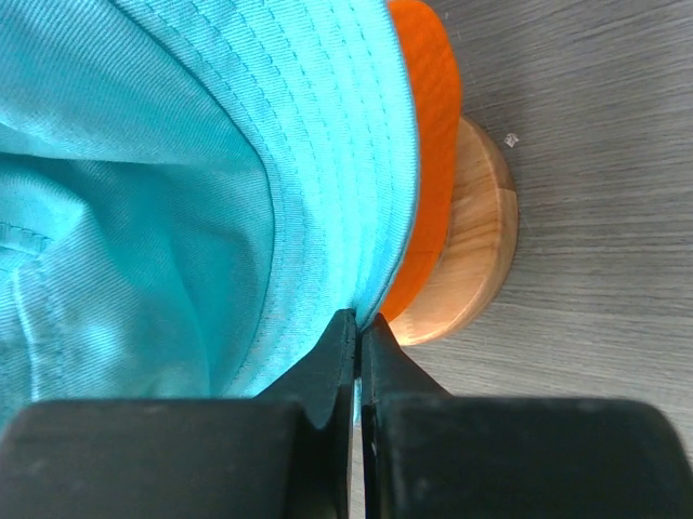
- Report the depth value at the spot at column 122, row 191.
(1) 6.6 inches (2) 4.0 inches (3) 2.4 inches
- (1)
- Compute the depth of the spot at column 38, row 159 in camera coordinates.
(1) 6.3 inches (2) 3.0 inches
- (1)
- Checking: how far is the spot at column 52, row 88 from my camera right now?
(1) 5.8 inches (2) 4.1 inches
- (1)
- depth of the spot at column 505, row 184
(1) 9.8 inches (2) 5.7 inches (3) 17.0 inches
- (1)
